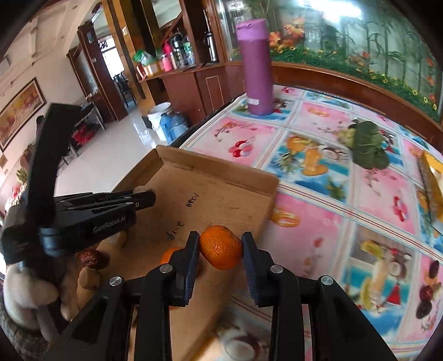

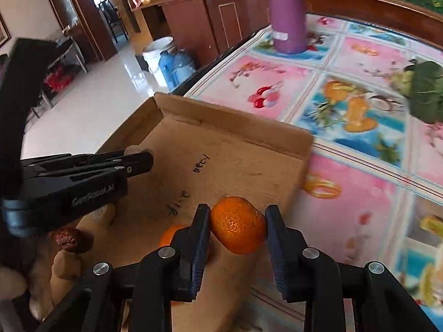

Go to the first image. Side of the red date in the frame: left.
